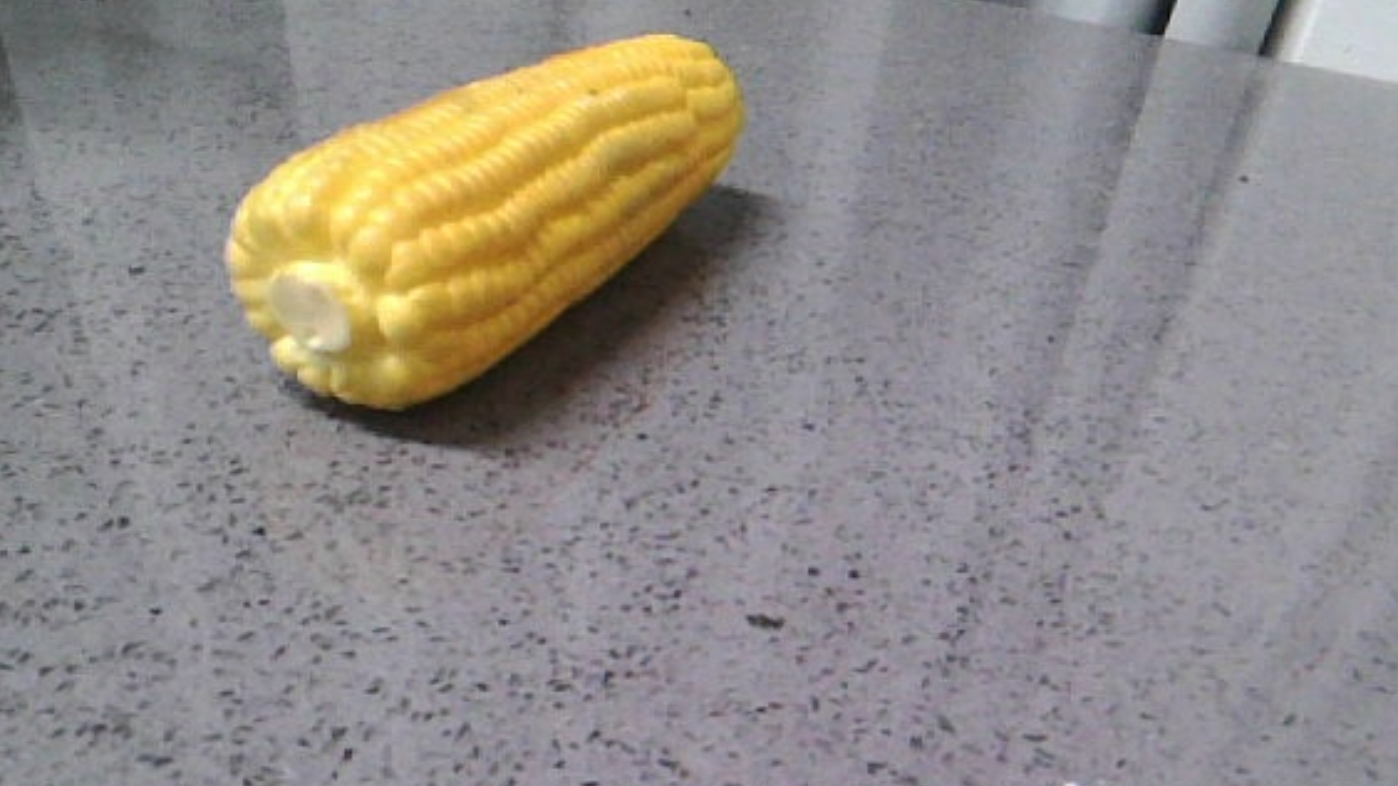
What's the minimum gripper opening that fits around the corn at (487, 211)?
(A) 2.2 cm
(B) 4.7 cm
(B)
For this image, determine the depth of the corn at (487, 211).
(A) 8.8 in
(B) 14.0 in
(A)
